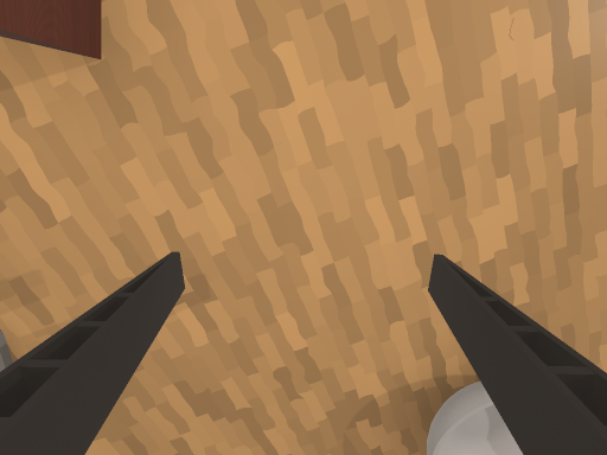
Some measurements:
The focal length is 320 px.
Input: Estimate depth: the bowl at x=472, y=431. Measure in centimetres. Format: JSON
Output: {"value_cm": 22.0}
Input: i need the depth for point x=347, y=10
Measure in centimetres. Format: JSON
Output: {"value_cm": 13.2}
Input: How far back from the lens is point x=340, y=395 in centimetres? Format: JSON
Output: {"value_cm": 20.5}
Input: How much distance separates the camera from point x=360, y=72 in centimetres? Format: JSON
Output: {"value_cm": 14.1}
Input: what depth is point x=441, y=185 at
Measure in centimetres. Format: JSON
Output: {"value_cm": 16.2}
